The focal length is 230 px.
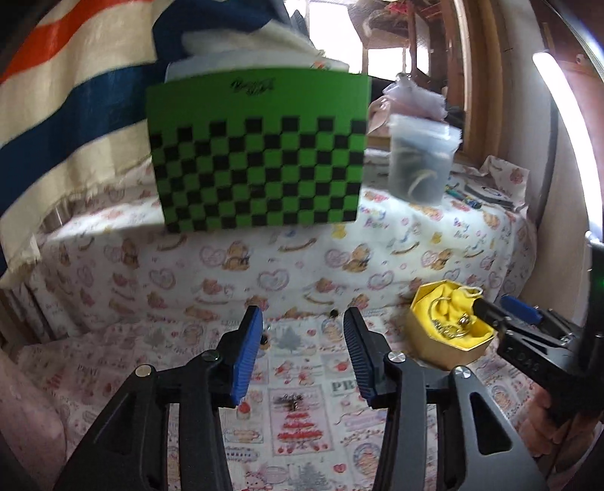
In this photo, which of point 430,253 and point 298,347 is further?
point 430,253

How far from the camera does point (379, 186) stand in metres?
0.301

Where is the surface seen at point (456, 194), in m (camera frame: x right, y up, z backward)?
(0.237, 0.088, -0.289)

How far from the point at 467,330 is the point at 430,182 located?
18.9 centimetres

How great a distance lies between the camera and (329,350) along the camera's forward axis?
0.246 m

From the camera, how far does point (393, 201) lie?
0.244 meters

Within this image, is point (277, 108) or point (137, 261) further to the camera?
point (137, 261)

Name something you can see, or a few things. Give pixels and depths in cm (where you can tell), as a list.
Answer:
- green checkered box [256, 151]: 15.8 cm
- striped blanket [56, 113]
- clear plastic tub [421, 160]

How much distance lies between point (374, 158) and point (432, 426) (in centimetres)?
34.3

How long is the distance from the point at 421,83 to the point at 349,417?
1.088 m

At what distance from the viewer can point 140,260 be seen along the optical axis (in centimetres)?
21.7

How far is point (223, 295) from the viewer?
0.257m

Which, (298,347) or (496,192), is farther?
(496,192)

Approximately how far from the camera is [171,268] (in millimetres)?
227

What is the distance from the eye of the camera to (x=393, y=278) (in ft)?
0.913

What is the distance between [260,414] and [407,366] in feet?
0.564

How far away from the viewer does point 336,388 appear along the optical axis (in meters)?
0.203

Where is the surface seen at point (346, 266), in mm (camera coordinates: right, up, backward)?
(51, -17, -258)
